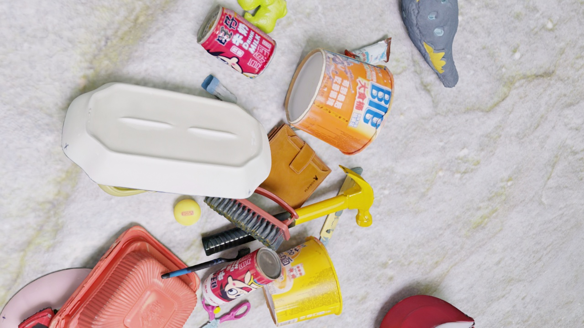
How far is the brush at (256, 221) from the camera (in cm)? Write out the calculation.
Edges: (202, 238), (289, 232)
Actual size parallel to the image plane ≈ 13.2 cm
Apparent size = √((289 − 202)² + (238 − 232)²) = 87 px
Focal length ≈ 420 px
Depth = focal length × actual size ÷ apparent size = 420 × 13.2 ÷ 87 = 63.7 cm
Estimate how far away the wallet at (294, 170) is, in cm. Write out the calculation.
Edges: (268, 134), (322, 181)
Actual size parallel to the image plane ≈ 12.0 cm
Apparent size = √((322 − 268)² + (181 − 134)²) = 72 px
Depth = focal length × actual size ÷ apparent size = 420 × 12.0 ÷ 72 = 70.0 cm
